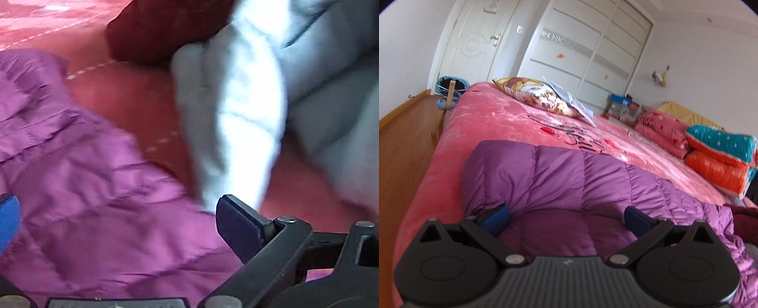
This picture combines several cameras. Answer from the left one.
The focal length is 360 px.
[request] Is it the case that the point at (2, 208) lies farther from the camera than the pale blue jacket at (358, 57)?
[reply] no
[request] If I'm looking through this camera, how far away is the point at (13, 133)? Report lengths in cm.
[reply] The point at (13, 133) has a depth from the camera of 25.6 cm.
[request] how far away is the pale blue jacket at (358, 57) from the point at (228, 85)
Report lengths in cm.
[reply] distance from the point at (228, 85) to the pale blue jacket at (358, 57) is roughly 12.4 cm
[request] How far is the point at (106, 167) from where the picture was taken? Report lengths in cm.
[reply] The depth of the point at (106, 167) is 22.9 cm.
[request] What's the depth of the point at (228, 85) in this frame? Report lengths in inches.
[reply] The point at (228, 85) lies at roughly 8.2 in from the camera.
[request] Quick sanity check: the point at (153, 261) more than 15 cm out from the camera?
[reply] yes
